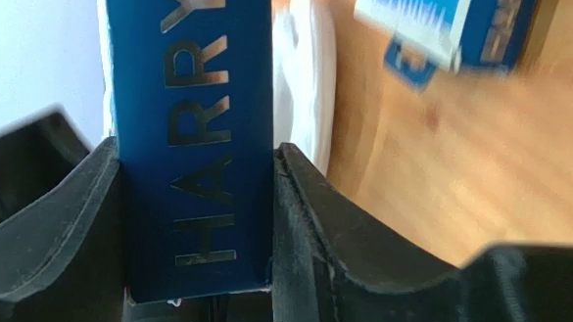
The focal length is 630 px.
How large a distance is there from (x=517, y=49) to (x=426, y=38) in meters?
0.042

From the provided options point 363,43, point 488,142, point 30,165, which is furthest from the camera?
point 363,43

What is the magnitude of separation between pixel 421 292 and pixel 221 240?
93 millimetres

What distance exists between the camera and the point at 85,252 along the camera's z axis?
0.093m

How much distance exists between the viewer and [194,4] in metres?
0.116

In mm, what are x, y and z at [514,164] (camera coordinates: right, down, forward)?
(105, 1, 314)

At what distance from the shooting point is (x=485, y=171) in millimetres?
333

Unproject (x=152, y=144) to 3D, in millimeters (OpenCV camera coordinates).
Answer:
(-27, -3, 124)

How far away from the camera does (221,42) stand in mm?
119

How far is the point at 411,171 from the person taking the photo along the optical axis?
394mm

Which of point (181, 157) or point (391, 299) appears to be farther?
point (181, 157)

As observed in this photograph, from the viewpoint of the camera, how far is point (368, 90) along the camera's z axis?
44.9 cm

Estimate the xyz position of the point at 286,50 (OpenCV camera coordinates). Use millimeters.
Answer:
(-1, -83, 469)

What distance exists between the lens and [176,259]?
13.4cm

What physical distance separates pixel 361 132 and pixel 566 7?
0.616 ft

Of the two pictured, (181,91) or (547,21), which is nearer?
(181,91)

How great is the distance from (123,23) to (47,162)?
27.3 cm

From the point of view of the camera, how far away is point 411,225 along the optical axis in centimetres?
39.1

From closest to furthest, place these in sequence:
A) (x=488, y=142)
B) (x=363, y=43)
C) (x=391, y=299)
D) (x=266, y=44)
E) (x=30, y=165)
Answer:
(x=391, y=299) → (x=266, y=44) → (x=488, y=142) → (x=30, y=165) → (x=363, y=43)

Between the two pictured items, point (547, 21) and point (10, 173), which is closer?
point (547, 21)

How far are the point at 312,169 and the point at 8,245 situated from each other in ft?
0.198

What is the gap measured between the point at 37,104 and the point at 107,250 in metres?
0.667

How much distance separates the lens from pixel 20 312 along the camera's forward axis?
61 mm
